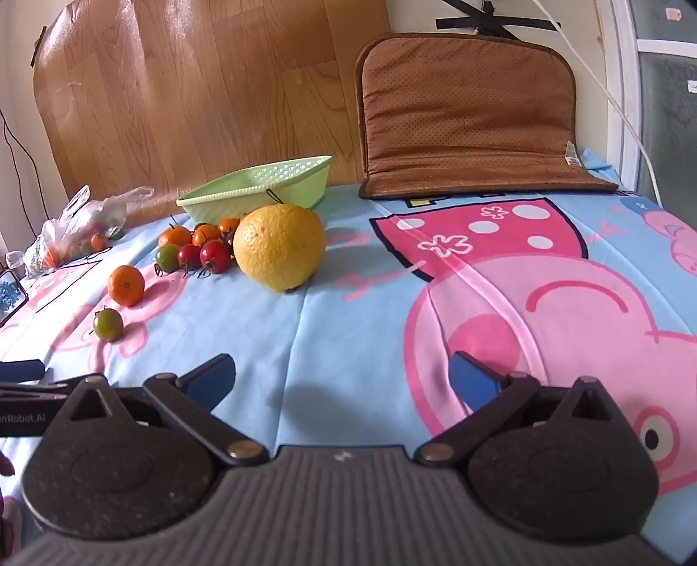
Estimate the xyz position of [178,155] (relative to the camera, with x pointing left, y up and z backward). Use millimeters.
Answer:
(296, 228, -510)

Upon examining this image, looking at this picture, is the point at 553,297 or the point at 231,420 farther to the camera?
the point at 553,297

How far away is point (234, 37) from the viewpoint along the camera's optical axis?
1.244 feet

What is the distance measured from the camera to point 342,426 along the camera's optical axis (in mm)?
137

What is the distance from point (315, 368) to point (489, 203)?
0.266 m

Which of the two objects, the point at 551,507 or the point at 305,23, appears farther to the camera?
the point at 305,23

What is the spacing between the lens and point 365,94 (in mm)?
434

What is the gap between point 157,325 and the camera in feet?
0.741

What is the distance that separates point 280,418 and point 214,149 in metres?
0.504

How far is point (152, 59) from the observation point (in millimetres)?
399

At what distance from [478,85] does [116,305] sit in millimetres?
554

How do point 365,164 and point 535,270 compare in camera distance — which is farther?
point 365,164

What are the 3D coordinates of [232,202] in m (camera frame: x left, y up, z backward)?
(0.119, 0.085, -0.335)

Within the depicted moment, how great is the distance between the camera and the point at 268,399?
0.511 ft

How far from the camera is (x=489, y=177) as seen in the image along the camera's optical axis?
0.384 metres

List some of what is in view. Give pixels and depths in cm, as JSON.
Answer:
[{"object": "plastic bag", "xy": [74, 231], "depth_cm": 42.6}, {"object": "brown cushion", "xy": [471, 113], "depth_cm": 42.8}, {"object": "green tomato", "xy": [108, 325], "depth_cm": 20.7}, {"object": "mandarin", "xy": [126, 285], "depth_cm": 24.7}, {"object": "big yellow citrus", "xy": [279, 246], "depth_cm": 20.5}, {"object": "pale green basket", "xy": [262, 187], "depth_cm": 31.7}]

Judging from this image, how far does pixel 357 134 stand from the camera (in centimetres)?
48.5

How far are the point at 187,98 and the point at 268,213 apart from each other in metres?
0.411
